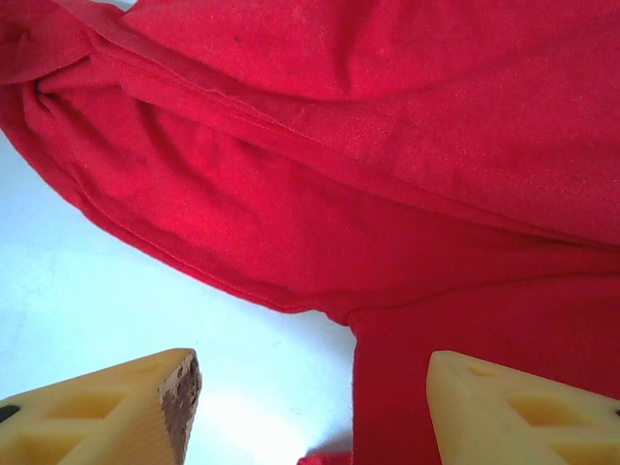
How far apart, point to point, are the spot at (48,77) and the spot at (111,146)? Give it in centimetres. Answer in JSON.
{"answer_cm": 7.0}

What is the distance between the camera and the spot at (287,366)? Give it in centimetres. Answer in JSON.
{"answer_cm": 15.5}

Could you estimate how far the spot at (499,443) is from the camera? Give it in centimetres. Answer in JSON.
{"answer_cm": 6.2}

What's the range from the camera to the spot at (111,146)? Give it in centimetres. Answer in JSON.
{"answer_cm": 21.1}

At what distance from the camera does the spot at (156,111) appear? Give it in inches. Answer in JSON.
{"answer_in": 8.0}

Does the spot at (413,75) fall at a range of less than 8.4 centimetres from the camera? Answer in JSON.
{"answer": false}

